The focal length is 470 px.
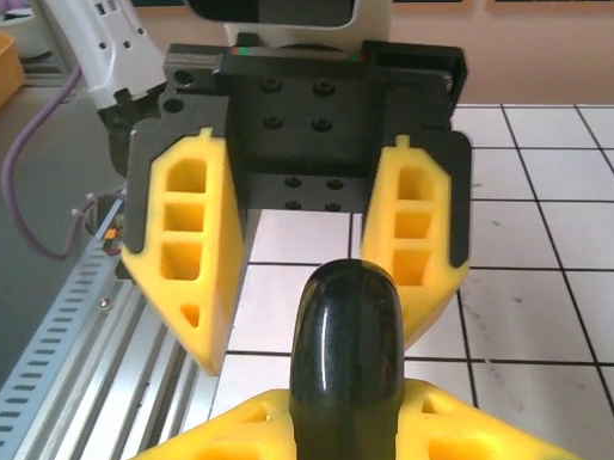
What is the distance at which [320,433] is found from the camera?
0.243 ft

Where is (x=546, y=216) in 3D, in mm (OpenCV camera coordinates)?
(250, -14, 479)

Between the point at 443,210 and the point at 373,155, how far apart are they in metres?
0.037

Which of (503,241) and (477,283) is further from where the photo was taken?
(503,241)

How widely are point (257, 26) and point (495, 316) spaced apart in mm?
335

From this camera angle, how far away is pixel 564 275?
0.424 meters

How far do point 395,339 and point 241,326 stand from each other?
1.131 feet

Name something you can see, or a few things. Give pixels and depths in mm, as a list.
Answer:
- case (347, 381): 74 mm

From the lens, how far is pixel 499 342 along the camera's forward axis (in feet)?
1.237

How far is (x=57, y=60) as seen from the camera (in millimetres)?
743

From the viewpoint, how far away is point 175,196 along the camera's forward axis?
128 mm

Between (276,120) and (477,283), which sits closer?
(276,120)

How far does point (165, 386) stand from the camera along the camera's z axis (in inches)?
14.87

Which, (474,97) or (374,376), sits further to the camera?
(474,97)

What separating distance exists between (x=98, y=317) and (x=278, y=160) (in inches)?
13.19

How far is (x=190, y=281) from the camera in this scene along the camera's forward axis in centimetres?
12.4

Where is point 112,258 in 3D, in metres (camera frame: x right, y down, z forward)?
(-0.193, 0.029, 0.479)

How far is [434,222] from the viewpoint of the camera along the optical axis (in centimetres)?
12.8
